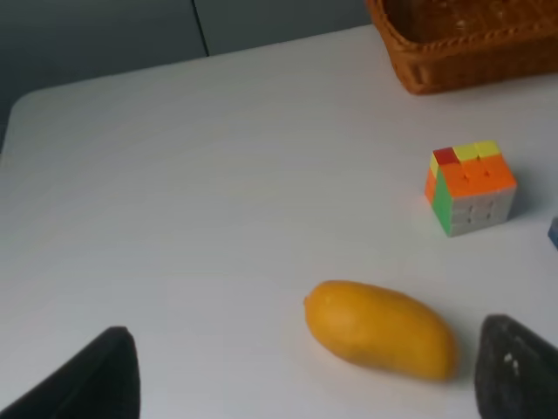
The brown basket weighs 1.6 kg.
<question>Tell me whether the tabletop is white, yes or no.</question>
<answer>Yes, the tabletop is white.</answer>
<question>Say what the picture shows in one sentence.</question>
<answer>A white tabletop holds a yellow-orange mango, a puzzle cube and part of a brown basket, with dark gripper fingers at the bottom corners.</answer>
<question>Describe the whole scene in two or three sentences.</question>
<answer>A white table with a rounded corner fills most of the view, and its left side is empty. On the right are a yellow-orange mango-shaped fruit, a colorful puzzle cube and a brown basket that is partly cut off at the top. Two dark gripper fingers show at the bottom corners, and a grey surface lies beyond the table.</answer>
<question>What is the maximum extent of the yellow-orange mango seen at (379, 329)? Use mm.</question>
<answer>114</answer>
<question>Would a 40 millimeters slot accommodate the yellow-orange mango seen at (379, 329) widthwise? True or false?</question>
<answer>false</answer>
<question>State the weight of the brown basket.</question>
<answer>1.6 kg</answer>
